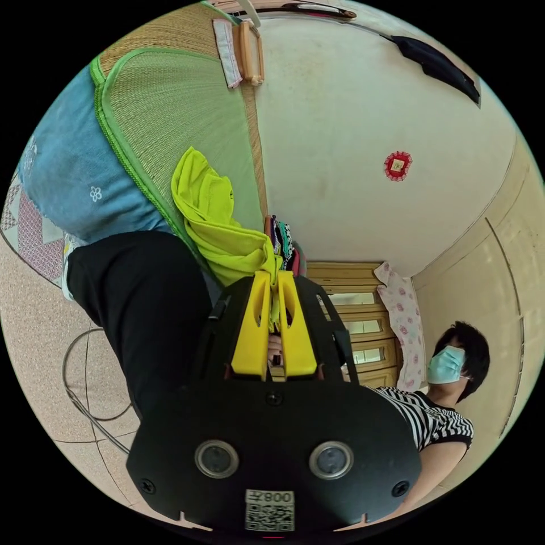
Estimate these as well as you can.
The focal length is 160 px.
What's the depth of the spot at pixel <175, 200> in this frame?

0.37 meters

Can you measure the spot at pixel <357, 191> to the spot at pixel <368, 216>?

0.65 meters

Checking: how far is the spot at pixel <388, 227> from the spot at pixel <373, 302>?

1.81 meters

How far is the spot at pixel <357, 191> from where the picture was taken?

2.11 meters

